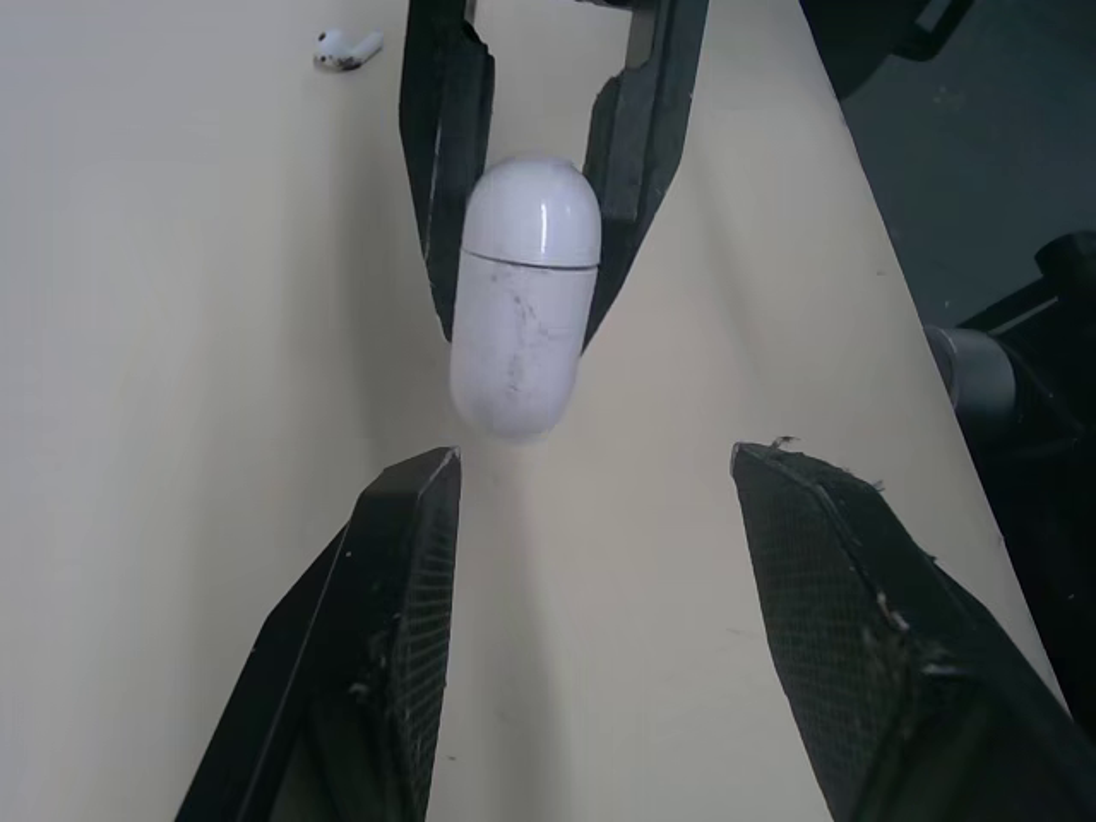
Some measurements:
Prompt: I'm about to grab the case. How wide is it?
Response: 2.0 cm

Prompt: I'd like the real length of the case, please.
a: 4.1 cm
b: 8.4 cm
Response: a

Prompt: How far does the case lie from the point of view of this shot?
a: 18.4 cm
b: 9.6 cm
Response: b

